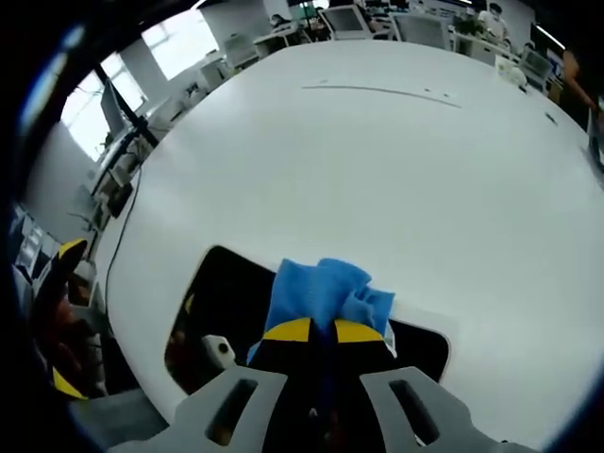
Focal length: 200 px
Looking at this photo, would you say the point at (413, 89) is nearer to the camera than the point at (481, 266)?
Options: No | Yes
No
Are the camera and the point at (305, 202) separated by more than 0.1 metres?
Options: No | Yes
Yes
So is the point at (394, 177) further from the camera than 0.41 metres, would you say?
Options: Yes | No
No
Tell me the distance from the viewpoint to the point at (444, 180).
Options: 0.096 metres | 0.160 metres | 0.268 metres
0.160 metres
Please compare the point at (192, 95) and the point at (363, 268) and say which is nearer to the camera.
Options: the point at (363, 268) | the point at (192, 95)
the point at (363, 268)
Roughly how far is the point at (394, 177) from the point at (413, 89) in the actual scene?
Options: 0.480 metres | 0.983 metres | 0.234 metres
0.234 metres
